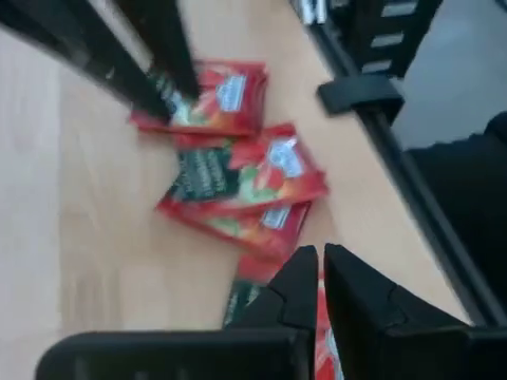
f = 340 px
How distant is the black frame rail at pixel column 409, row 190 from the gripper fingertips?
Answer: Around 11.6 centimetres
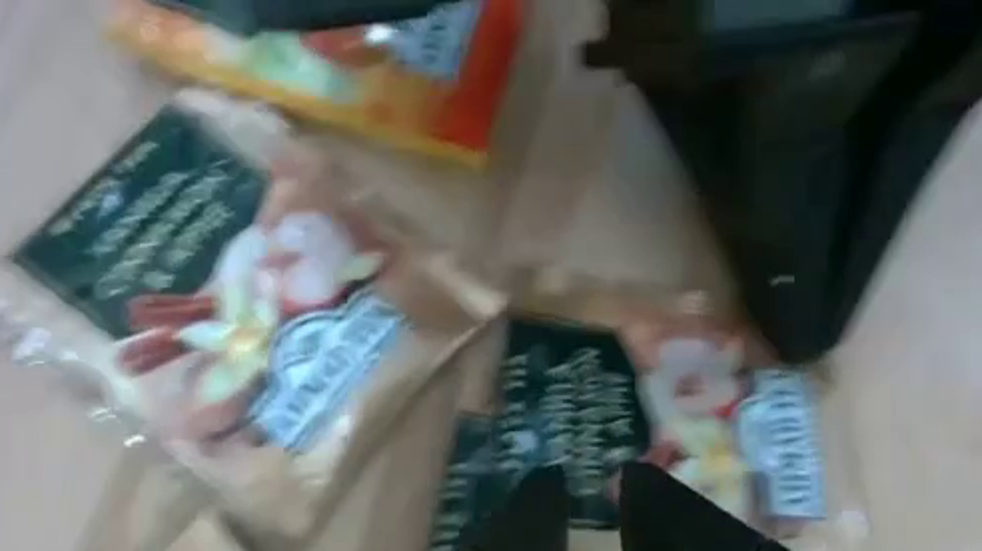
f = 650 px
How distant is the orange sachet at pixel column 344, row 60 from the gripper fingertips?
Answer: Around 9.5 centimetres
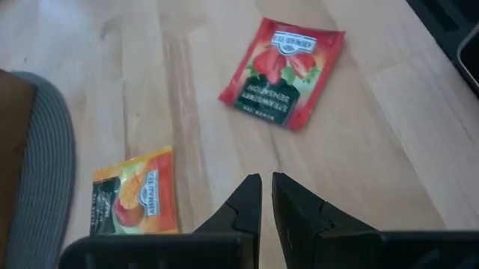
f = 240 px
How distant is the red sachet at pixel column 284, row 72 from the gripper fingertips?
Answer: Around 8.5 centimetres
